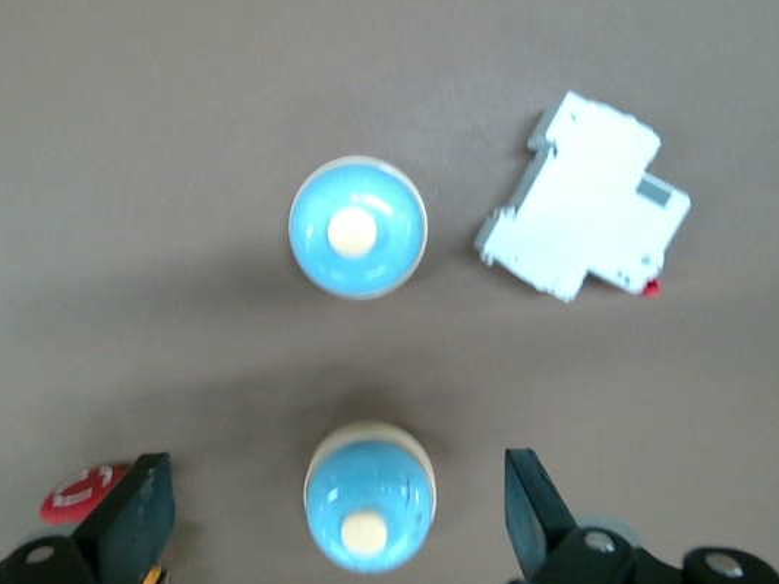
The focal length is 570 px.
gripper-frame offset to the white circuit breaker at (586,217): Right: 97 mm; up: 67 mm; forward: 73 mm
